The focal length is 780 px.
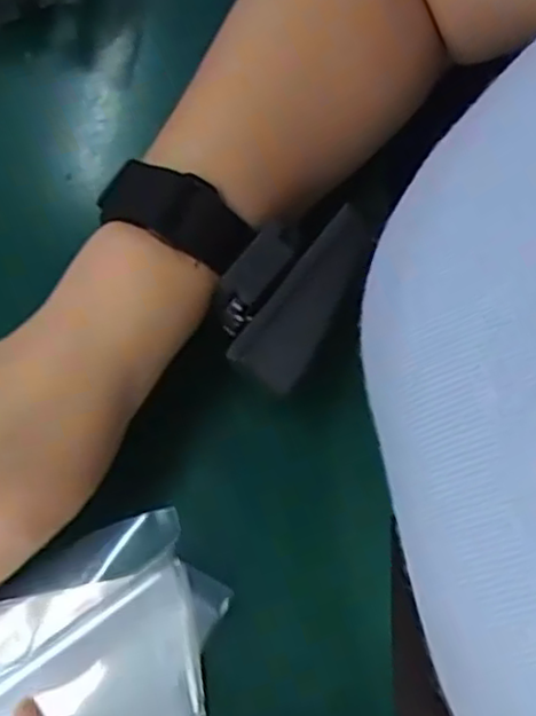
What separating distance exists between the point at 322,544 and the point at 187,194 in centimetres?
14.2

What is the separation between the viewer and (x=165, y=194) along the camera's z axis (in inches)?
10.43

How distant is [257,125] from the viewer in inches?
11.16

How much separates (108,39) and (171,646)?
11.97 inches

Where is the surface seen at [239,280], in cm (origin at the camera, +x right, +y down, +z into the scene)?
(-1.0, -2.7, 26.3)

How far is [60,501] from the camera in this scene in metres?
0.260

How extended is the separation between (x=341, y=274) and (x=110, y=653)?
14.9 cm

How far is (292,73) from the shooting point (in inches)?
12.06

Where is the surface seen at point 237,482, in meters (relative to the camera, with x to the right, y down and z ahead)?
(-0.012, 0.047, 0.302)

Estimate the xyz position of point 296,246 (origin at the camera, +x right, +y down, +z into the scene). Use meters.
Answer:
(0.010, -0.039, 0.268)

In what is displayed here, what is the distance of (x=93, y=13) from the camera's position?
0.387m

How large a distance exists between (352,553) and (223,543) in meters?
0.049

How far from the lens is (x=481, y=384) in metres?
0.193

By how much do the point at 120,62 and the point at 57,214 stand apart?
210 millimetres

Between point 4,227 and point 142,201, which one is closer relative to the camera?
point 142,201

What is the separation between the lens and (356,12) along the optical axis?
302 mm

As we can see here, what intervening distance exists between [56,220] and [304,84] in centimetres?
37.3

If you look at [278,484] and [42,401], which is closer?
[42,401]

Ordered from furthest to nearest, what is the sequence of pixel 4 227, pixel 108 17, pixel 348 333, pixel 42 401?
pixel 4 227, pixel 108 17, pixel 348 333, pixel 42 401

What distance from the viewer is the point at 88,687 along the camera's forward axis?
264 millimetres

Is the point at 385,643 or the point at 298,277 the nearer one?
the point at 298,277

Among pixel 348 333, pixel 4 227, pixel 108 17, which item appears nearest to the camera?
pixel 348 333

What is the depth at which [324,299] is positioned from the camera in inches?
10.75
